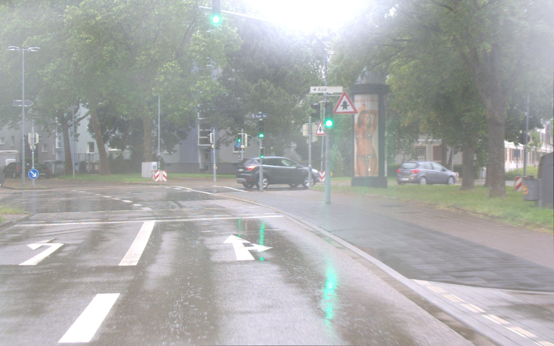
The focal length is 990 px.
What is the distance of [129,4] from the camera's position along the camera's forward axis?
216ft

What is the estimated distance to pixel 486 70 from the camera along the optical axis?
28.6 metres

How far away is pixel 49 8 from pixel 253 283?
59.0 metres

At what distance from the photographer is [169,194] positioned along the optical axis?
66.8 metres

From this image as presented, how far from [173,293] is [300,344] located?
11.3 feet

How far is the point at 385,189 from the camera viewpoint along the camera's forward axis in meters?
37.5

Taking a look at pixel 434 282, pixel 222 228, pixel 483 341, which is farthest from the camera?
pixel 222 228

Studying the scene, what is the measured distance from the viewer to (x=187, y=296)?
36.2ft

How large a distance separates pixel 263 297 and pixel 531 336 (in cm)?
352

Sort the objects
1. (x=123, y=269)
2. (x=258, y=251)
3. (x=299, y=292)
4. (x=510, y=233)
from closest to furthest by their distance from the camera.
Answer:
(x=299, y=292), (x=123, y=269), (x=258, y=251), (x=510, y=233)

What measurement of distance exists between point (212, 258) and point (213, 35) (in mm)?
54407

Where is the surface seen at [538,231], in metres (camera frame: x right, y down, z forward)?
(5.11, 1.20, 19.21)

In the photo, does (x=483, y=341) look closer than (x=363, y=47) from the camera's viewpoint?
Yes

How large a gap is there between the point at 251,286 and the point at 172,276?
4.50 ft

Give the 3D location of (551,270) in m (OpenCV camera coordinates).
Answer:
(3.66, 1.33, 13.07)

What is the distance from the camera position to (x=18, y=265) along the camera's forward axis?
14696 mm

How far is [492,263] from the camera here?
14.1 metres

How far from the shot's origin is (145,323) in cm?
913

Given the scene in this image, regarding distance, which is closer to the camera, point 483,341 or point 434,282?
point 483,341

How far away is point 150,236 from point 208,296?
8.89 metres

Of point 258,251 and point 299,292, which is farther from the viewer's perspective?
point 258,251

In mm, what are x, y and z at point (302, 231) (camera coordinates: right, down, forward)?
(556, 1270, 20372)

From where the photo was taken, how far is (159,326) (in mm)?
9078
